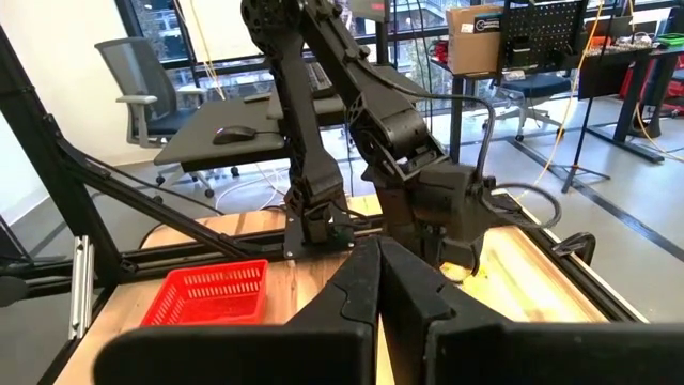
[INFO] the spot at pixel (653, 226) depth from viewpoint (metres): 1.884
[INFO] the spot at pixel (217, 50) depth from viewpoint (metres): 2.854
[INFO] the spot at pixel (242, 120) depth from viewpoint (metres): 1.147
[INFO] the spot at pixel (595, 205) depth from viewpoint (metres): 2.101
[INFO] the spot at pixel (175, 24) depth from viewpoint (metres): 2.992
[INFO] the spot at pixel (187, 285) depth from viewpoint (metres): 0.533
